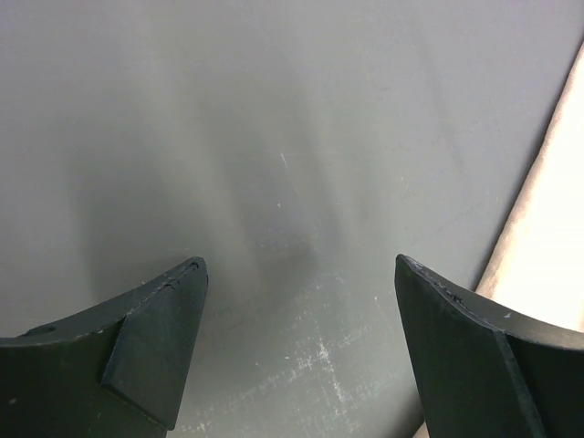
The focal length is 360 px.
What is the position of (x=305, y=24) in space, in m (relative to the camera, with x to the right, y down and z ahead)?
(0.005, -0.105, 0.190)

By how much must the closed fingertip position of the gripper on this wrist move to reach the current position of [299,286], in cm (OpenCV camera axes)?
(0.1, 1.3, 2.4)

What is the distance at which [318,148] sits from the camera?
185 millimetres

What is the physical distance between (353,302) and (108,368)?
0.131 metres

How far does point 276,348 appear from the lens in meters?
0.165

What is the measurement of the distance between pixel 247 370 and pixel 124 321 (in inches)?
3.54

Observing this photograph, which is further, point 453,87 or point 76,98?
point 453,87

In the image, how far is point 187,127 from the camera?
15.7 cm

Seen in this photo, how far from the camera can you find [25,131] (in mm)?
131

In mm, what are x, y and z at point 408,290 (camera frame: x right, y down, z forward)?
(40, 26, 129)

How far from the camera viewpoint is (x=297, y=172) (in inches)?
7.03

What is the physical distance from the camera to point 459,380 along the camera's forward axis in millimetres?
87

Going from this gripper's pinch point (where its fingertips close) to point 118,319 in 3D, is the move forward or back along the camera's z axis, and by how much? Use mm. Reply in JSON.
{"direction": "back", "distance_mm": 67}

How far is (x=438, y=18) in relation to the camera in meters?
0.236

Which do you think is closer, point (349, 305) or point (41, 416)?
point (41, 416)

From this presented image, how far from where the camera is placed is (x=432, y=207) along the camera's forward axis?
0.216m

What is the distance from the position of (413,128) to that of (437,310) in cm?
14.5

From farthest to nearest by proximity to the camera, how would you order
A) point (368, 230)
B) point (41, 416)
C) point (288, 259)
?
point (368, 230) → point (288, 259) → point (41, 416)

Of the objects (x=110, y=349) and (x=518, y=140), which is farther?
(x=518, y=140)

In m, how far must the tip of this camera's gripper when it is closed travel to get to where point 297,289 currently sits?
0.027

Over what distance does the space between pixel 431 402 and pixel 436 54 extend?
0.212 m

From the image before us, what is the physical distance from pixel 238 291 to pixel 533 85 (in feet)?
0.913

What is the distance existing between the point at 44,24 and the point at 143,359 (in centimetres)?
13.5

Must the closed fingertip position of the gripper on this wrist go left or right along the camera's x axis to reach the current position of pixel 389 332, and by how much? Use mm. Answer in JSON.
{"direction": "right", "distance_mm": 49}

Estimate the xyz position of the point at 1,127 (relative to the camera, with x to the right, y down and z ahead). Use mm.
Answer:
(-107, -34, 128)

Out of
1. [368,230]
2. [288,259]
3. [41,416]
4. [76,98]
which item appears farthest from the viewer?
[368,230]

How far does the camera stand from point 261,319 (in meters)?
0.163
